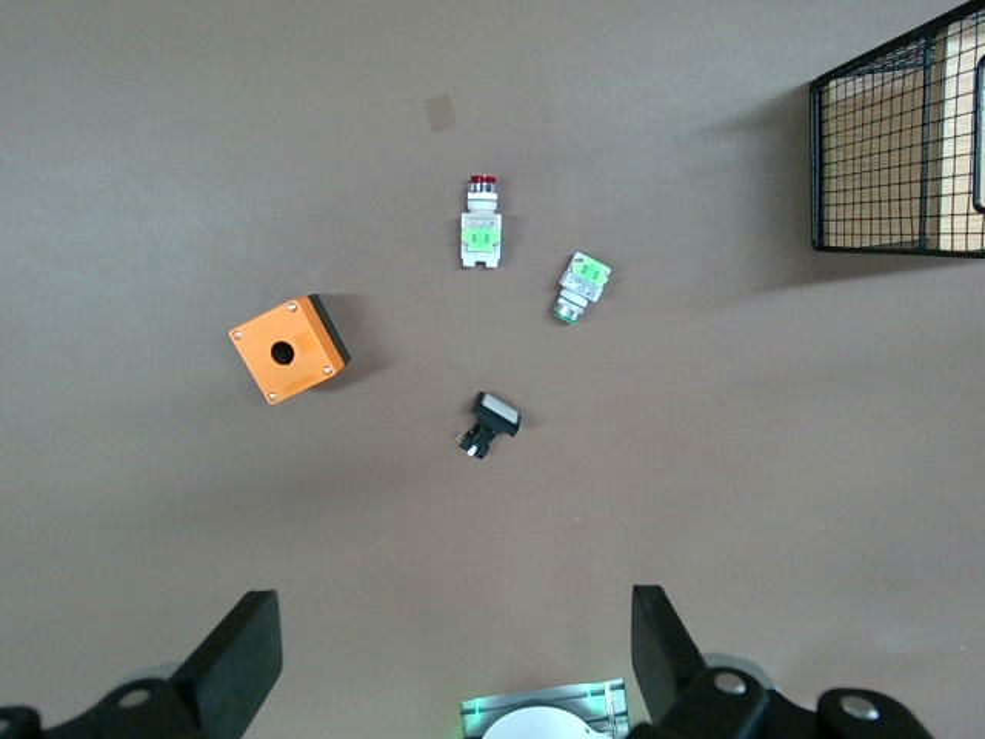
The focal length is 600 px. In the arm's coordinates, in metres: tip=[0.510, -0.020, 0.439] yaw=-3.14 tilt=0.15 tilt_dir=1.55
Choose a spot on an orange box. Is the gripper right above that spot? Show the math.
Orange box: pixel (293, 350)
Going straight down, the gripper lands at: (488, 331)
Offset right in the image ~ -0.177 m
Offset up in the image ~ -0.005 m
Image right, in the arm's axes = (cos(yaw), sin(yaw)) = (cos(-3.14), sin(-3.14)) = (-1.000, -0.002)
Image up, in the arm's axes = (-sin(yaw), cos(yaw)) = (0.002, -1.000)
Move = offset right * image right + offset up * image up = -0.177 * (-1.000, -0.002) + (-0.005) * (0.002, -1.000) = (0.177, 0.005) m
New position = tip + move = (0.510, -0.020) + (0.177, 0.005) = (0.687, -0.015) m
Distance to move = sqrt(0.177**2 + 0.005**2) = 0.177 m
Lined up (within 0.02 m)? 0.177 >= 0.02, so no
